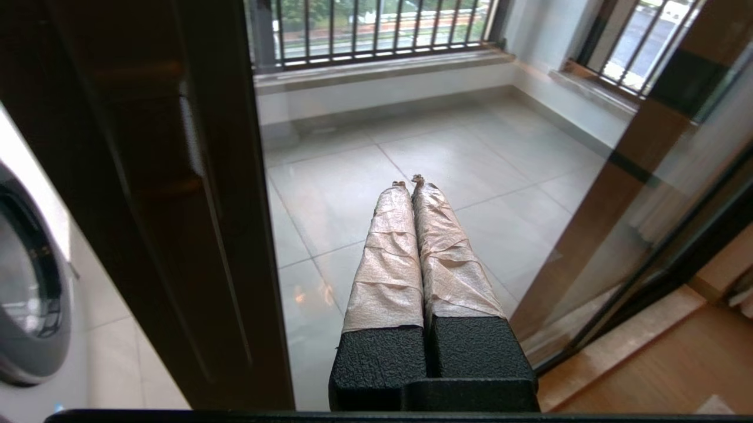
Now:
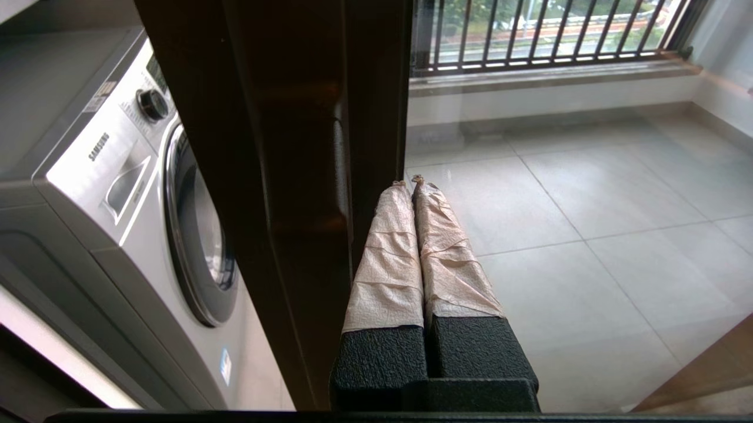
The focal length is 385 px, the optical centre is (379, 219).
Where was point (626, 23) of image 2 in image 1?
[452, 18]
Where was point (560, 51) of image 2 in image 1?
[400, 44]
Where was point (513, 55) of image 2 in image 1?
[358, 48]
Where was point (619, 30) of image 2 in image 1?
[448, 24]
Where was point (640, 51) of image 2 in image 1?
[467, 43]
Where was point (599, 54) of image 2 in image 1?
[434, 45]
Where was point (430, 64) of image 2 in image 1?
[277, 60]
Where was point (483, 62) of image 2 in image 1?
[330, 56]
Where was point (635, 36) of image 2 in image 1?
[460, 30]
